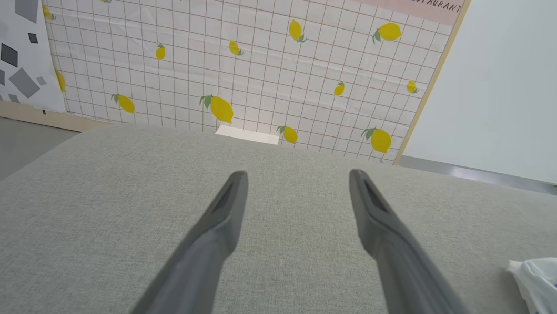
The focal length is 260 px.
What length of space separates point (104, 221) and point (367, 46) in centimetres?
77.6

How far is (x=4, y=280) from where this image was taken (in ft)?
0.587

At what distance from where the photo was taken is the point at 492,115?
1008 mm

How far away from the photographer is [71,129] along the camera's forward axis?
94.4 cm

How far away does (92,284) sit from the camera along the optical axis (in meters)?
0.185

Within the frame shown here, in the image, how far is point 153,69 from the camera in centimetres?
83.3

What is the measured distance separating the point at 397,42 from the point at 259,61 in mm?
416

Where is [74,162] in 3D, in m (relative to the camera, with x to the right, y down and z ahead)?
(-0.240, 0.006, 0.307)

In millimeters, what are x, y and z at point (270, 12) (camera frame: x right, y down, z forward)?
(-25, -407, 736)

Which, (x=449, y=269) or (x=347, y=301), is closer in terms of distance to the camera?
(x=347, y=301)

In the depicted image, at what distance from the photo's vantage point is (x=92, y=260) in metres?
0.201

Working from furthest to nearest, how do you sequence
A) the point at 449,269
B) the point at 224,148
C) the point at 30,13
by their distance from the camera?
the point at 30,13 > the point at 224,148 > the point at 449,269

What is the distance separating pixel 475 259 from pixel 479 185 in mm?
219

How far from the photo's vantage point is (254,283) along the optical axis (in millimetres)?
201

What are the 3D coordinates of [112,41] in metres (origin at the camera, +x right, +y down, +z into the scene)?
(-0.506, -0.350, 0.795)

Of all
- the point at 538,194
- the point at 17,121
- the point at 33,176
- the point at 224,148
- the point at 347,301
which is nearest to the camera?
the point at 347,301

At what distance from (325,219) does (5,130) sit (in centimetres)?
119.1

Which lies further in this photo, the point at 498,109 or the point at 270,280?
the point at 498,109

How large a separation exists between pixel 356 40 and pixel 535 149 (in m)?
1.003

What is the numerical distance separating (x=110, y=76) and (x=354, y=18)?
2.561ft

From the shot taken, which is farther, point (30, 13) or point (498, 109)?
point (498, 109)

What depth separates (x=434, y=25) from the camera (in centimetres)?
72.2

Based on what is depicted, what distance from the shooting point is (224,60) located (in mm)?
807
